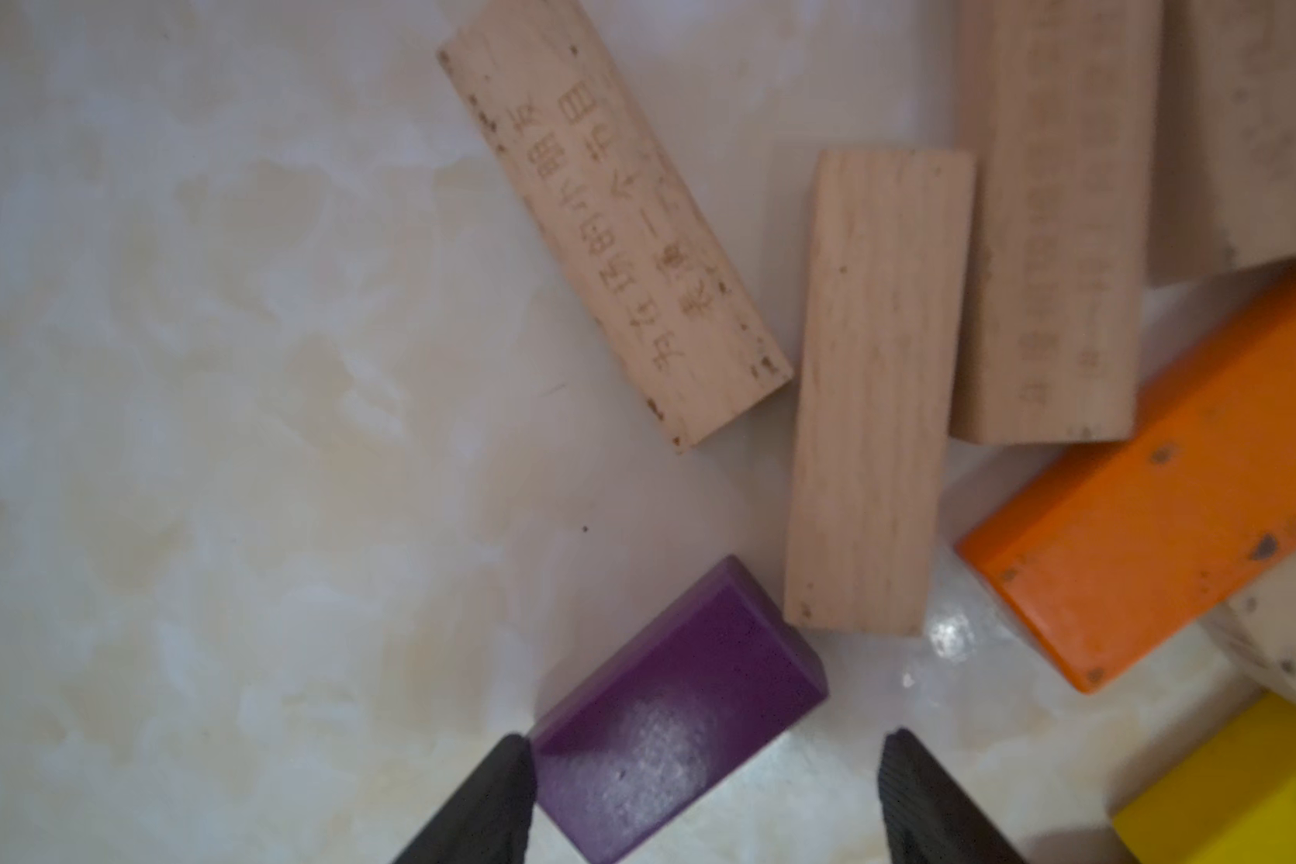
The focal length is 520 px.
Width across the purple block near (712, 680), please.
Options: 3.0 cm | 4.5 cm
3.0 cm

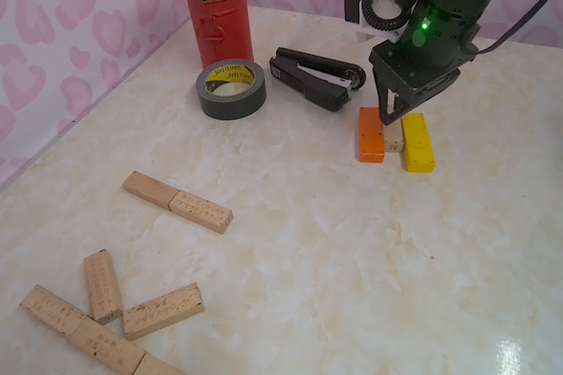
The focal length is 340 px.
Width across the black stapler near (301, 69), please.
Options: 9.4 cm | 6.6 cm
6.6 cm

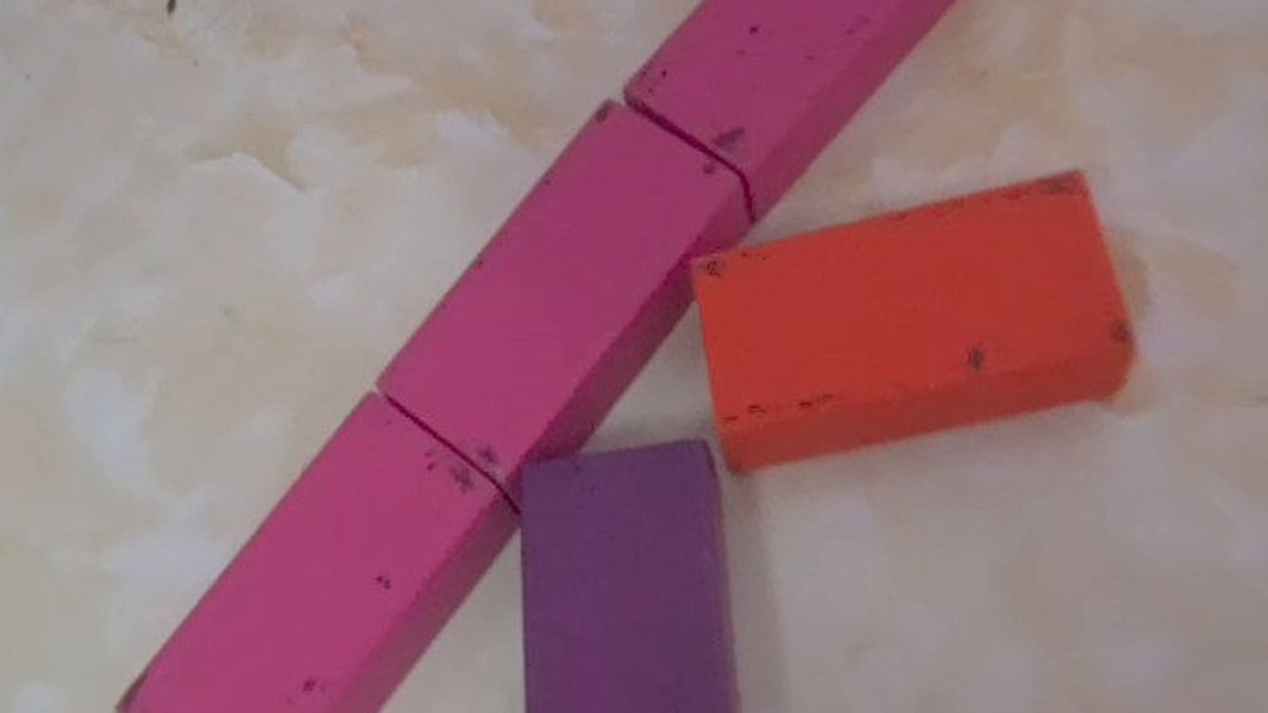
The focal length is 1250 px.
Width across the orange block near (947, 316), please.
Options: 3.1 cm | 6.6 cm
3.1 cm

